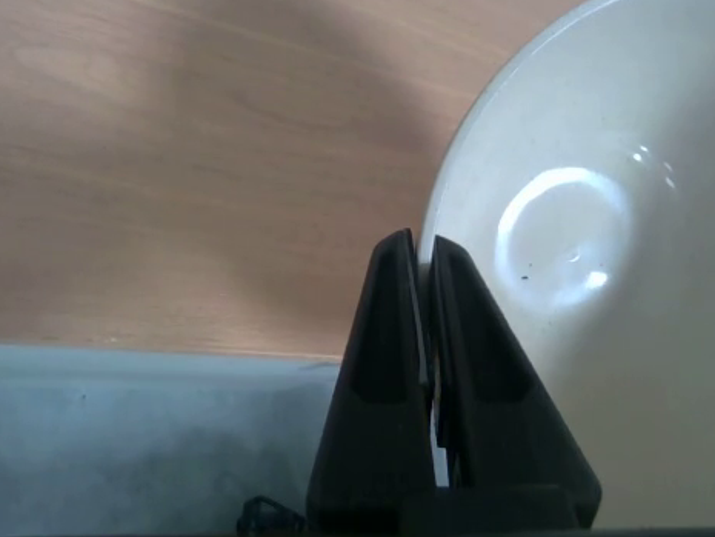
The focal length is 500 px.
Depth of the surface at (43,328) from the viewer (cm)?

about 17.7 cm

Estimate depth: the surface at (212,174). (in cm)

about 20.5 cm

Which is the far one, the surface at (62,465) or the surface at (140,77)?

the surface at (62,465)

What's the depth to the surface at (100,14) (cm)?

about 20.1 cm

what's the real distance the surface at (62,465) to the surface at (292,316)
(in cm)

about 79.1 cm

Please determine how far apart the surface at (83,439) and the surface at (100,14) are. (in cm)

about 79.7 cm

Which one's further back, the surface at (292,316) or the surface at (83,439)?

the surface at (83,439)

